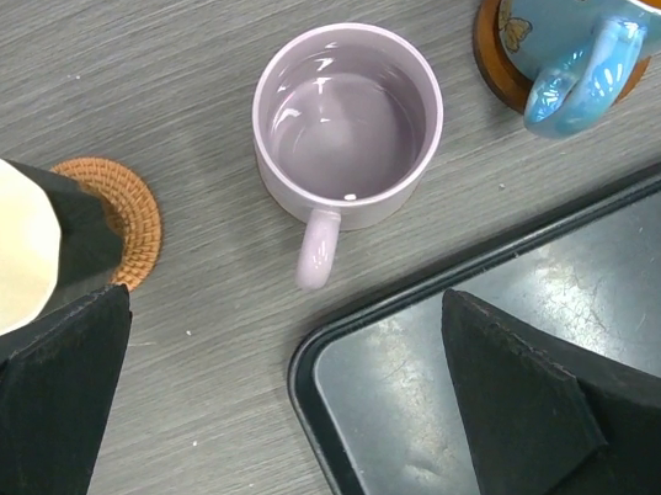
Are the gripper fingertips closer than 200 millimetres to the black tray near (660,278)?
No.
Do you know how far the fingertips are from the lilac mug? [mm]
214 millimetres.
